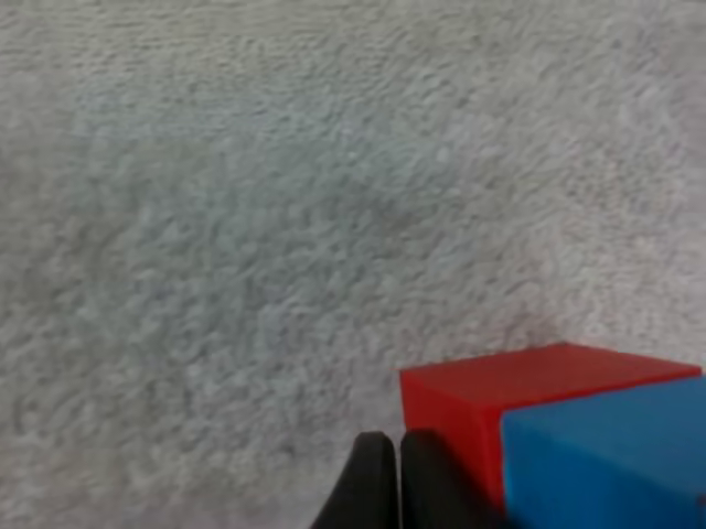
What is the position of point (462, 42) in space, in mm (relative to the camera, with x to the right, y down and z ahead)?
(18, -45, 129)

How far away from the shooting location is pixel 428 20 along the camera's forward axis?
12.8 cm

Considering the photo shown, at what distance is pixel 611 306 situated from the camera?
136 millimetres

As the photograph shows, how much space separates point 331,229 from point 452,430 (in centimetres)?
5.1

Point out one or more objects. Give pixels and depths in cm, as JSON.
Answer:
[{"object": "blue cube", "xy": [601, 464], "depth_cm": 6.2}, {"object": "red cube", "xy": [463, 423], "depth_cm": 8.4}]

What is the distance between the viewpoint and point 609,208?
0.135m

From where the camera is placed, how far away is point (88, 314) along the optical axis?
12.0 cm

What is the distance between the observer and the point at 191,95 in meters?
0.122

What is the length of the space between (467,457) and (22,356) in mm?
81

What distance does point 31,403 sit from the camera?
118 mm

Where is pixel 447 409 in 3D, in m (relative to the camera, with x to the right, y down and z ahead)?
(0.011, 0.018, 0.091)

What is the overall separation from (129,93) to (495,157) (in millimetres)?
69

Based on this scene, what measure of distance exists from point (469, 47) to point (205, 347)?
75mm

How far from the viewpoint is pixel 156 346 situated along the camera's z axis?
122 millimetres

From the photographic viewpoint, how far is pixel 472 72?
13.0 cm
